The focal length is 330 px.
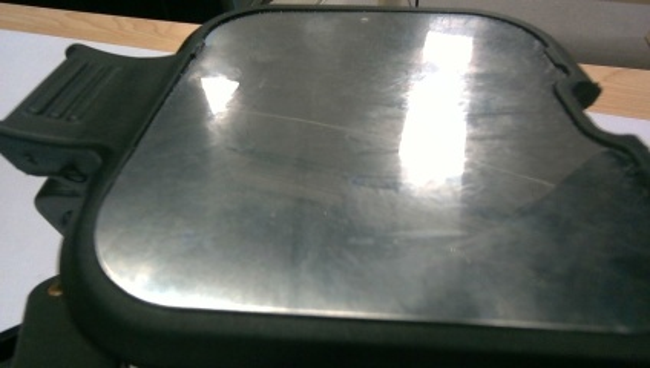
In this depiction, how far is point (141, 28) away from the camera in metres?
0.315

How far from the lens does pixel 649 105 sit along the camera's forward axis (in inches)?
8.53

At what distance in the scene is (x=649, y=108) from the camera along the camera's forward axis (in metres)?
0.215

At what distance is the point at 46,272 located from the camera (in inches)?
5.36

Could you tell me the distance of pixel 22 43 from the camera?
0.272 meters

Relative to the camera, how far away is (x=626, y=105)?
0.217 m

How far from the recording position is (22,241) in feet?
0.480

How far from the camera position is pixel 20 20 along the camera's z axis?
1.114ft
